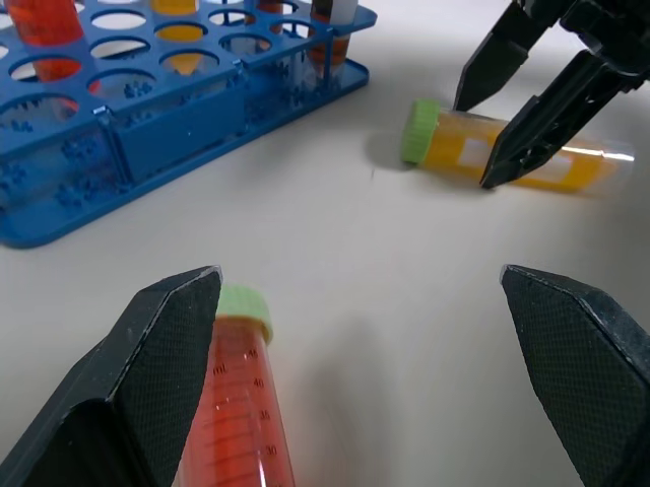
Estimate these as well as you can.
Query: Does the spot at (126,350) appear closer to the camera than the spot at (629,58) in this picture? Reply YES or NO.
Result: YES
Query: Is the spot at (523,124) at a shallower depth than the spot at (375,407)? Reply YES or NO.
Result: NO
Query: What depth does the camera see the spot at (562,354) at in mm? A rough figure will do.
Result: 76 mm
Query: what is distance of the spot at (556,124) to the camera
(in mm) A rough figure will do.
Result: 179 mm
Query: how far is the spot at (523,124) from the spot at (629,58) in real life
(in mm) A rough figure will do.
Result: 43 mm
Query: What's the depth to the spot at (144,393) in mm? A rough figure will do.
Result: 62 mm
